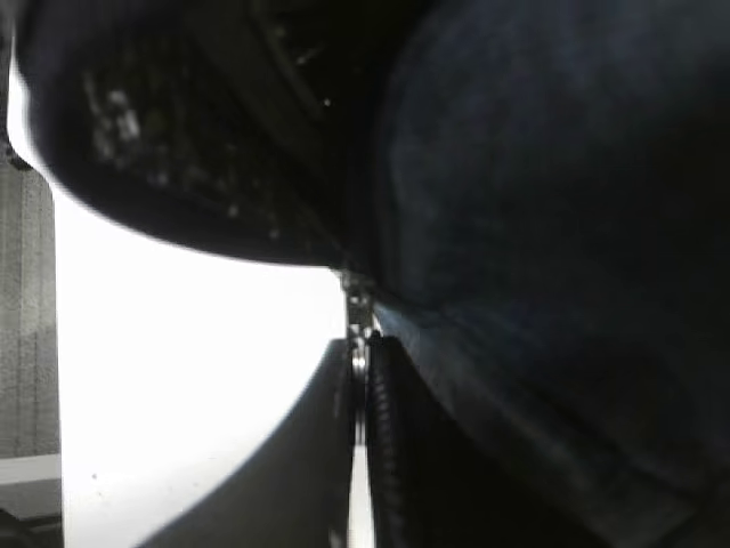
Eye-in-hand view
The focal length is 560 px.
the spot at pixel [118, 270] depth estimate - 0.226 m
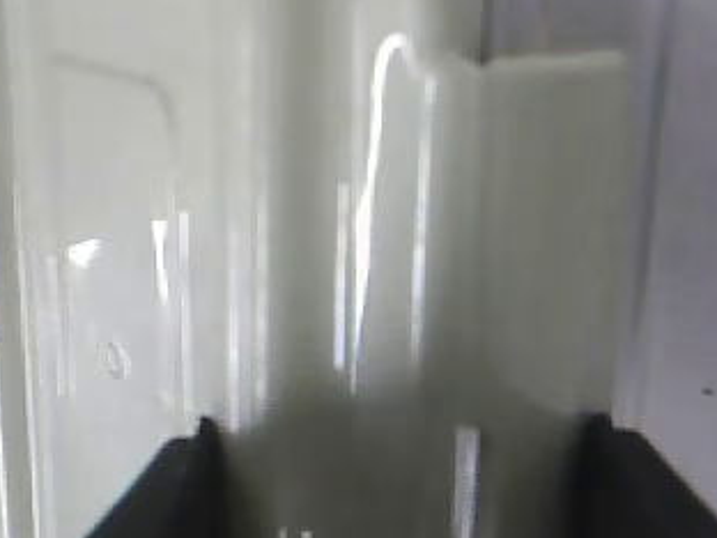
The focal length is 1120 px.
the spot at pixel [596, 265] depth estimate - 0.105 m
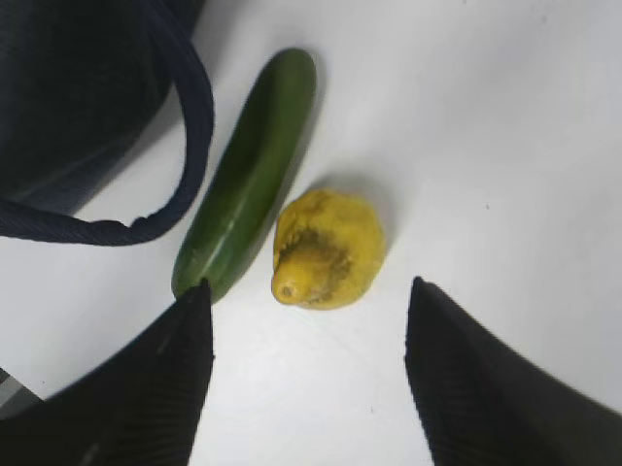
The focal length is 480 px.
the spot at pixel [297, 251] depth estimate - 0.249 m
